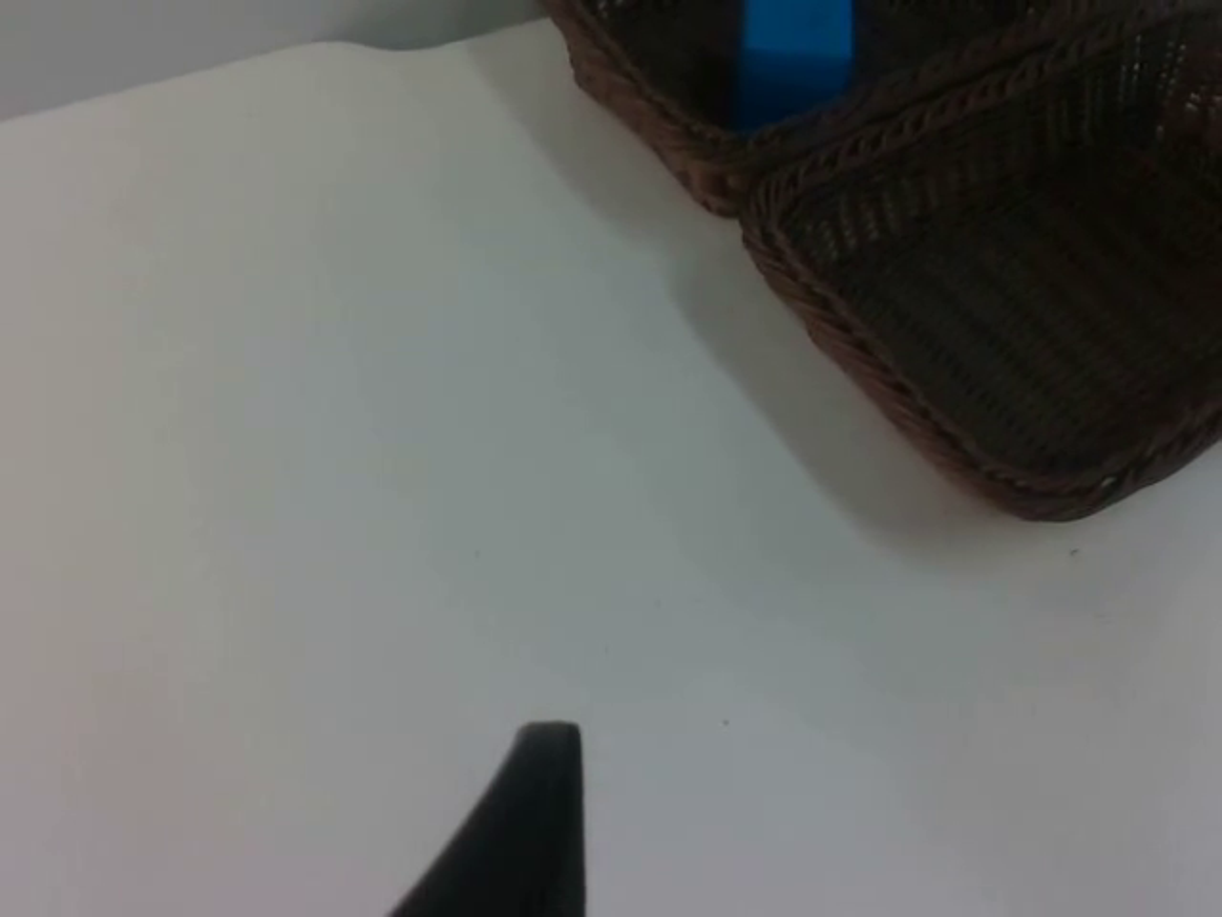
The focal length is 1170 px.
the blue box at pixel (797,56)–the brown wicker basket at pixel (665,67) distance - 0.10m
